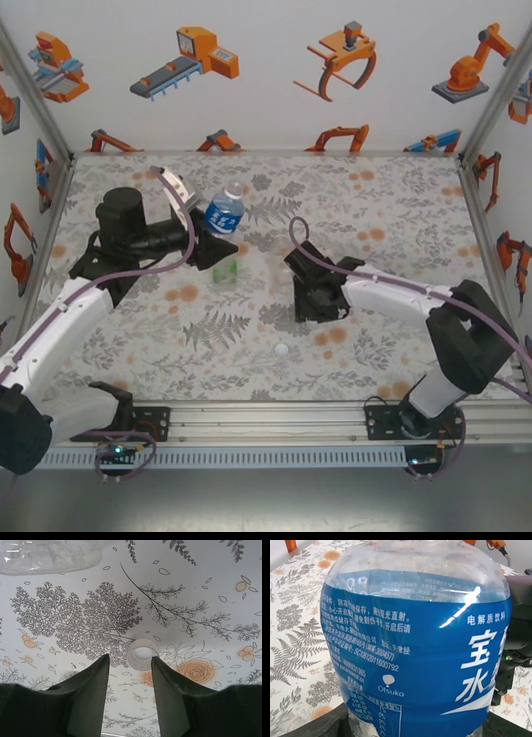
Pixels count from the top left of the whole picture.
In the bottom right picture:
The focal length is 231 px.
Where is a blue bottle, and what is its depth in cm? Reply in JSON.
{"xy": [413, 662], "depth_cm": 5.9}
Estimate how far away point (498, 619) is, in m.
0.06
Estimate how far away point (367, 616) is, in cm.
5.8
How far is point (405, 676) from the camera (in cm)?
6.1
